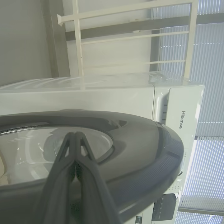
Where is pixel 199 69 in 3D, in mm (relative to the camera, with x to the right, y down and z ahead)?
(596, -295, 1177)

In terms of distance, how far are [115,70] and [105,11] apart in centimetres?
39.0

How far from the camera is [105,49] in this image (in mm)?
1109

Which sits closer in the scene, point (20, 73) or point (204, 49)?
point (20, 73)

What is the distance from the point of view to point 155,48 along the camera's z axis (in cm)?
109.0

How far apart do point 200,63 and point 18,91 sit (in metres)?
1.174

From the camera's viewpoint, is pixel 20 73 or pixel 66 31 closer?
pixel 20 73

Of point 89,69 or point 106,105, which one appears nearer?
point 106,105

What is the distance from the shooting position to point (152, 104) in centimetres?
42.9

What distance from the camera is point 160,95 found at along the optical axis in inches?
16.52

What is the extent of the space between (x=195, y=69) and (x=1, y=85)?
1.225 meters

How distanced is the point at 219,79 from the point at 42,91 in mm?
1216

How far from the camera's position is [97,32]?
3.483ft

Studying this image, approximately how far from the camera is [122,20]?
3.352 feet

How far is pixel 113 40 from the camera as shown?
1.070m

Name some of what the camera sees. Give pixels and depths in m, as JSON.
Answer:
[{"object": "white rack", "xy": [129, 37], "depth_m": 1.028}]

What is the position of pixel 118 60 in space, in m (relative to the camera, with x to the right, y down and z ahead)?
(0.049, -0.370, 1.139)

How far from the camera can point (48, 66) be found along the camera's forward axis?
39.27 inches
